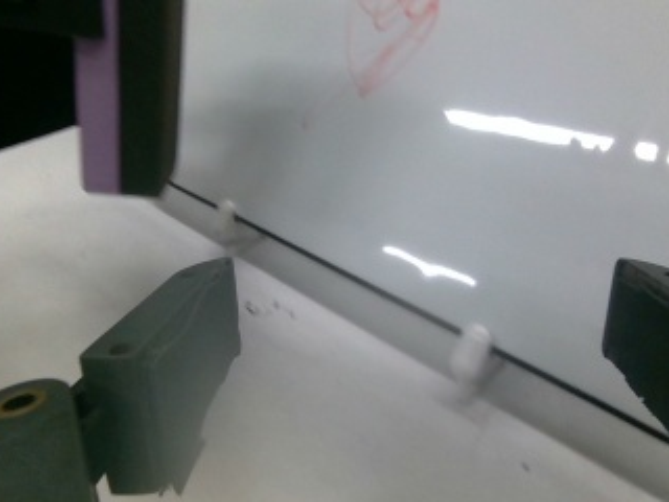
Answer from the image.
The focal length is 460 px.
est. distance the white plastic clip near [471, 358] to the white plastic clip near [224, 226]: 17cm.
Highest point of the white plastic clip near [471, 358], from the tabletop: 3cm.
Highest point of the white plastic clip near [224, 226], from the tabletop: 3cm.
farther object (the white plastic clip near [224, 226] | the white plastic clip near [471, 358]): The white plastic clip near [224, 226].
